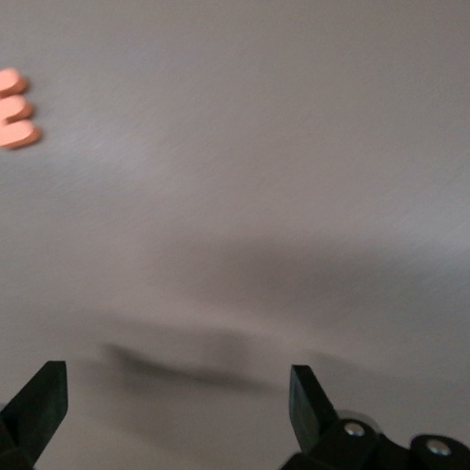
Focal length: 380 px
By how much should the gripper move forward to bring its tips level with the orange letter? In the pointing direction, the distance still to close between the jaws and the orange letter is 18 mm.
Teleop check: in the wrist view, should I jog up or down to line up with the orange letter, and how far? In the end effector frame, the vertical misalignment between the approach axis and the orange letter is 120 mm up.
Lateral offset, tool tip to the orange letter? To be in line with the orange letter, the fingertips should slide 81 mm left.
